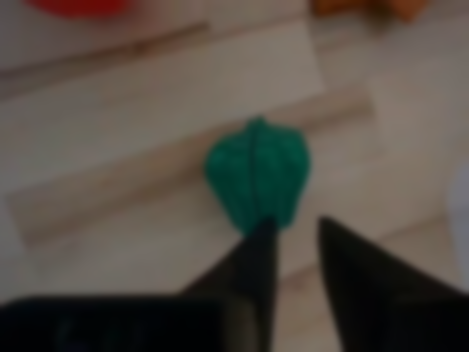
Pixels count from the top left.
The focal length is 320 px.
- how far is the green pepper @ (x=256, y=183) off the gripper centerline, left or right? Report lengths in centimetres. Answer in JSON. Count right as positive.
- {"right_cm": -1.6}
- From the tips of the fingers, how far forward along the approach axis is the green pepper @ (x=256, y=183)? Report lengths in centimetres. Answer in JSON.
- {"value_cm": 3.1}
